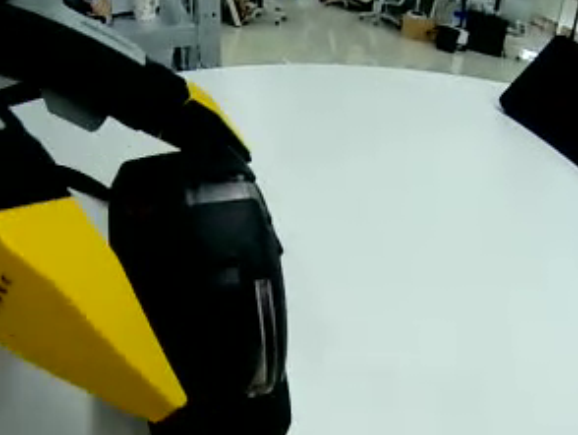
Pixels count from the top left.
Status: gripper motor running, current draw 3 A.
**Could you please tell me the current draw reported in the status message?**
The reported current draw is 3 A.

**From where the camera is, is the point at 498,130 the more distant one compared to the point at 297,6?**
Nope

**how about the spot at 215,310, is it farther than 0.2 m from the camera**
Nope

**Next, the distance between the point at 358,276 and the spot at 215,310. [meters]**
0.121

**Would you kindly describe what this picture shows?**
A black and yellow gripper is at a bulky black object over a white table, with an office-like room with chairs and boxes in the background.

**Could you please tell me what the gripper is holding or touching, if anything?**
A bulky black object

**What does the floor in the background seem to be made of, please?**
Something smooth and shiny, possibly polished tile

